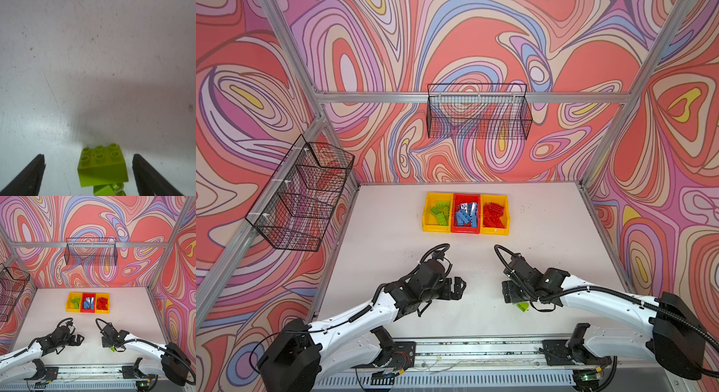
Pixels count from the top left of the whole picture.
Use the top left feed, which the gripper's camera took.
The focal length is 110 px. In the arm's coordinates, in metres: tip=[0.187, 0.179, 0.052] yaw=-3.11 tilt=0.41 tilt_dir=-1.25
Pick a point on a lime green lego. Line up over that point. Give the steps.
Lime green lego: pixel (102, 166)
Going straight down, the gripper lands at: (90, 138)
Error right in the image ≈ 0.014 m
Error up in the image ≈ -0.013 m
Image right, in the arm's axes = (cos(yaw), sin(yaw)) = (cos(-3.11), sin(-3.11)) = (-1.000, -0.032)
Image up, in the arm's axes = (-sin(yaw), cos(yaw)) = (0.032, -1.000)
Move = error right * image right + error up * image up = 0.014 * (-1.000, -0.032) + (-0.013) * (0.032, -1.000) = (-0.014, 0.013) m
New position = tip + move = (0.187, 0.179) + (-0.014, 0.013) = (0.173, 0.192) m
Distance to move = sqrt((-0.014)^2 + 0.013^2) = 0.019 m
Lined up before the move (within 0.02 m)? 0.019 < 0.02, so yes
